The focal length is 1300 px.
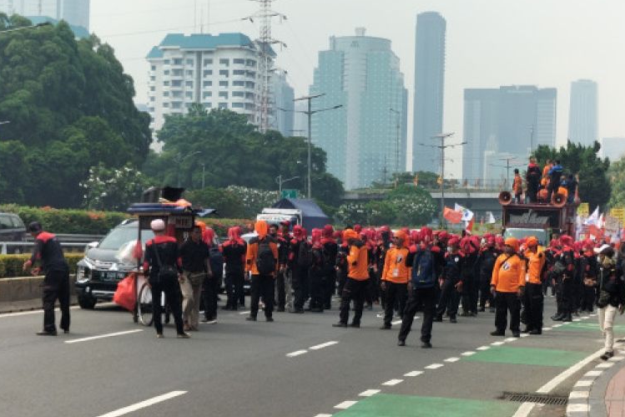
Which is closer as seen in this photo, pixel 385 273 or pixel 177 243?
pixel 177 243

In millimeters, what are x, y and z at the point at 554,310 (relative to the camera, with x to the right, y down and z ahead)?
(6358, 2676, 34150)

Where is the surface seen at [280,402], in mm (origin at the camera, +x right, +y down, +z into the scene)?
(-310, 1895, 12672)

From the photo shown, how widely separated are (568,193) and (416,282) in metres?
23.1

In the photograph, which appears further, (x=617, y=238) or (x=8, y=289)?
(x=617, y=238)

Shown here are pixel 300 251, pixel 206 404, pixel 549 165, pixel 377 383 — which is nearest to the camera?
pixel 206 404

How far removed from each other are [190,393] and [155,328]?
6.55 metres

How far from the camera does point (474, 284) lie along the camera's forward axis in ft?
97.2

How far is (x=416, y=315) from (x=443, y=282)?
11.4 feet

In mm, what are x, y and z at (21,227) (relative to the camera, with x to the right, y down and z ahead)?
(-9794, 646, 43441)

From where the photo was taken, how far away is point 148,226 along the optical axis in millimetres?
22815

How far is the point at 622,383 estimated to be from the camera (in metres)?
14.1

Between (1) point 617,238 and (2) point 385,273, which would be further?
(1) point 617,238

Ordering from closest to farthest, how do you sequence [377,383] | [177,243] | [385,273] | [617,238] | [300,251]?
[377,383] < [177,243] < [385,273] < [300,251] < [617,238]

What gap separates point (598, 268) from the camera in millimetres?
32796

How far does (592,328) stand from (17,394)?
54.0 feet

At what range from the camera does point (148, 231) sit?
76.3ft

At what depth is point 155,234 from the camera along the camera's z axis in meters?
19.2

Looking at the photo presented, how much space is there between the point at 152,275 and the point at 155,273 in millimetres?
76

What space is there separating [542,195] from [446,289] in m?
15.6

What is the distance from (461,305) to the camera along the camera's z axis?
30.8 m

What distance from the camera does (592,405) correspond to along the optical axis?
39.6 feet

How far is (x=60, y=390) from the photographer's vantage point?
12.7 m
